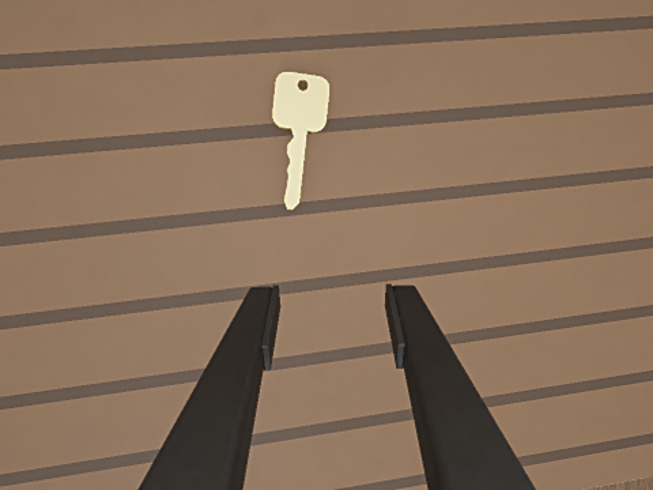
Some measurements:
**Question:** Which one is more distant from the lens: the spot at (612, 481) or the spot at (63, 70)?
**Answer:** the spot at (612, 481)

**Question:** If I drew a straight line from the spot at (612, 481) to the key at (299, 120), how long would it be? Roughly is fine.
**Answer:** around 8 inches

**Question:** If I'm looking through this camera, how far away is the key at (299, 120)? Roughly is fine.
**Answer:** around 6 inches

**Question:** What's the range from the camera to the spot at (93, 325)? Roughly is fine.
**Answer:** around 6 inches

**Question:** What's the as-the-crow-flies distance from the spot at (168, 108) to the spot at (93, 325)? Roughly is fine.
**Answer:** around 3 inches

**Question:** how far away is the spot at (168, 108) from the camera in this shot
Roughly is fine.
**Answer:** around 6 inches

